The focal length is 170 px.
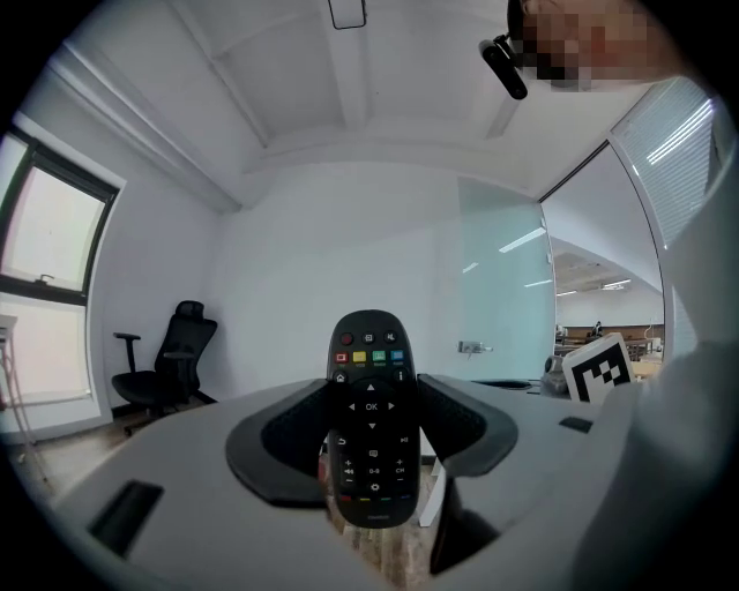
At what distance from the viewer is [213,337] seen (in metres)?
1.271

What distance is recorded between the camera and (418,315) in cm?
117.8

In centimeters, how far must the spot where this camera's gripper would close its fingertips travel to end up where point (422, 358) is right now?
115.3

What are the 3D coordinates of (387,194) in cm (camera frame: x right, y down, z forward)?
(13.4, -82.0, 130.3)

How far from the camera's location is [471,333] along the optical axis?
109.7 centimetres

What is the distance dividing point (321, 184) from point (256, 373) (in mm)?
1710

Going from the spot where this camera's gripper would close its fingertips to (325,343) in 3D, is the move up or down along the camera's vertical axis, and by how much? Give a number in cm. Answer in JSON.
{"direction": "down", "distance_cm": 29.4}

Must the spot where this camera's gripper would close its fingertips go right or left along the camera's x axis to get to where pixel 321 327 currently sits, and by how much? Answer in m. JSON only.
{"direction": "left", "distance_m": 0.362}

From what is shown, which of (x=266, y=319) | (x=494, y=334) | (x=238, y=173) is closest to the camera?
(x=494, y=334)

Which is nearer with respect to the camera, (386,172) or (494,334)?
(494,334)

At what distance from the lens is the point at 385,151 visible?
4.730 ft

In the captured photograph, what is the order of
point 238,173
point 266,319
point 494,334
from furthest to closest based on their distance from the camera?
1. point 238,173
2. point 266,319
3. point 494,334

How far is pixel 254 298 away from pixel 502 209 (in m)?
2.180

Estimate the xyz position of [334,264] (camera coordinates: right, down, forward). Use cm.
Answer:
(-27.1, -22.2, 126.2)

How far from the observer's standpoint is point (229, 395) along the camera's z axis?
120.0cm

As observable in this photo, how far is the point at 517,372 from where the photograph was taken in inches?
40.27

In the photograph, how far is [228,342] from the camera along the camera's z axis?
49.41 inches

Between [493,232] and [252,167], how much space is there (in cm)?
256.4

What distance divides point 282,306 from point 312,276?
13.10 inches

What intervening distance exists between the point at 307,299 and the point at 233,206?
1.306m

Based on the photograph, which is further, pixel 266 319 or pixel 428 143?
pixel 428 143

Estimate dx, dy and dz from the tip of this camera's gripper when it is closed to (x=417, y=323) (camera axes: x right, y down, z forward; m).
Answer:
(0.312, 0.146, 1.061)

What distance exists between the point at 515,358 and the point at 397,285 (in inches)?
41.35

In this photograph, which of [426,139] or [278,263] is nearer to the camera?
[278,263]

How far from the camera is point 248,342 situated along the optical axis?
1.243 m

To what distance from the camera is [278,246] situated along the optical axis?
1319mm

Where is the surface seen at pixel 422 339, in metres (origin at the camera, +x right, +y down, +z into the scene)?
(0.352, 0.311, 1.156)
